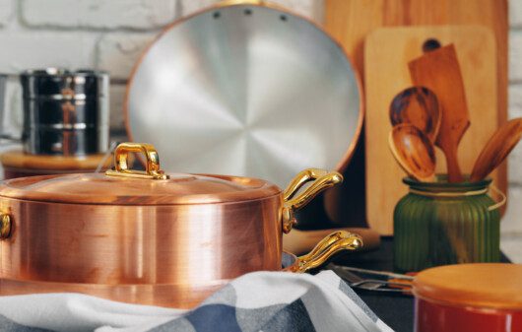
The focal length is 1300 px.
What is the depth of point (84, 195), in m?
1.251
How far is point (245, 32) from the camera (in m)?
2.074
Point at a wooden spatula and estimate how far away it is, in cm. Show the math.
Location: (449, 99)
Endpoints: (435, 49), (461, 180)
Span in pixels = sqrt((461 - 435)**2 + (180 - 49)**2) = 134 px
True span ~ 18.0 cm
Distance from the camera = focal length * true span / span in pixels = 1300 * 18.0 / 134 = 174.6 cm
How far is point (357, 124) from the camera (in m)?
2.011
